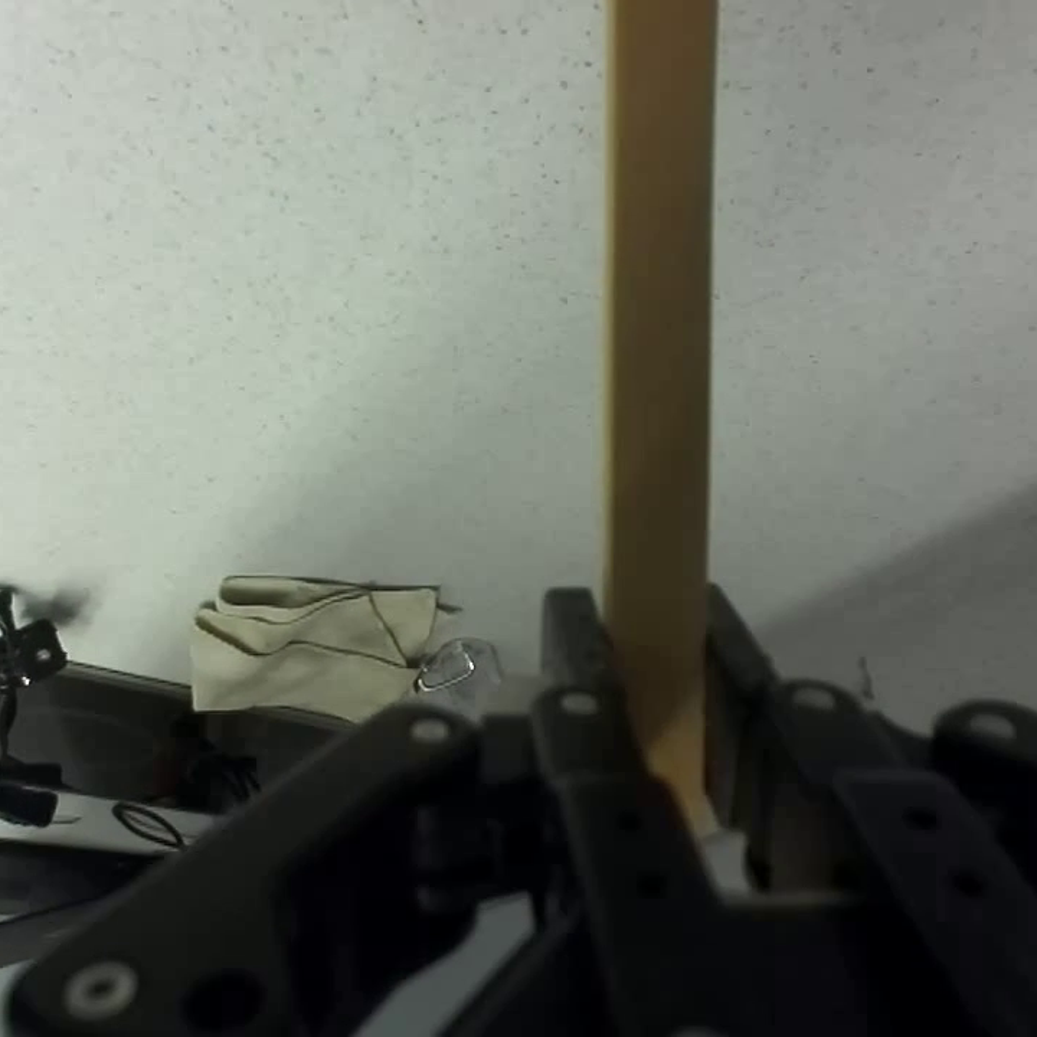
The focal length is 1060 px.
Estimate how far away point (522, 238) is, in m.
0.39
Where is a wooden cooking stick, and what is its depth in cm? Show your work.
Position in the image: (681, 102)
Edges: (606, 414), (707, 414)
Span in pixels = 707 − 606 = 101 px
Actual span ≈ 1.3 cm
Depth = focal length × actual span ÷ span in pixels = 1060 × 1.3 ÷ 101 = 13.6 cm
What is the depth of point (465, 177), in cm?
36.8
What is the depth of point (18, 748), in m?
0.90
